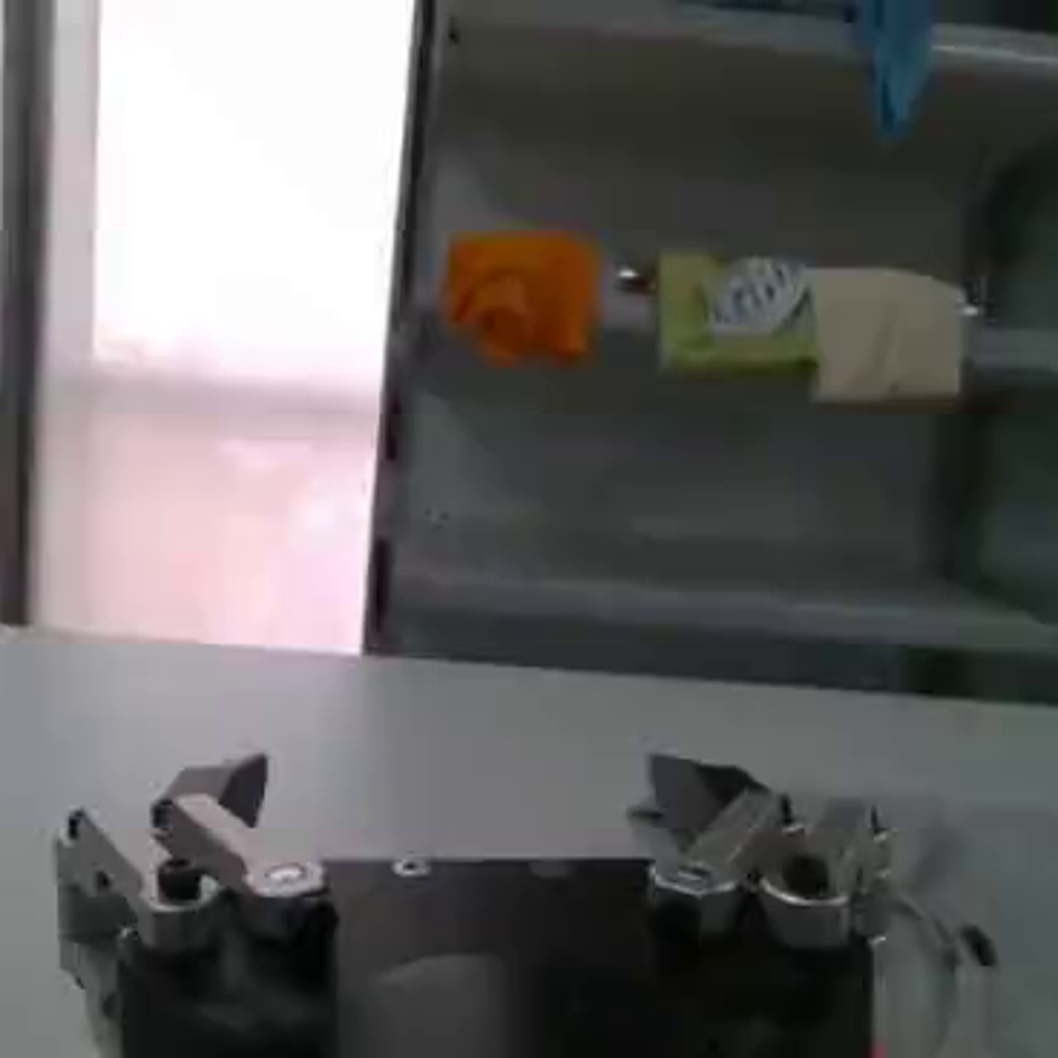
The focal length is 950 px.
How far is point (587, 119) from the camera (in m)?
1.480
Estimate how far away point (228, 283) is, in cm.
171.1
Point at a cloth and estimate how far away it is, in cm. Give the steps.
Position in the image: (521, 291)
Edge pixels: (444, 296), (599, 296)
Size in pixels = 599 - 444 = 155 px
True size ≈ 18.6 cm
Depth = focal length · true size / size in pixels = 950 · 18.6 / 155 = 114.0 cm
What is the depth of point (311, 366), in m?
1.725
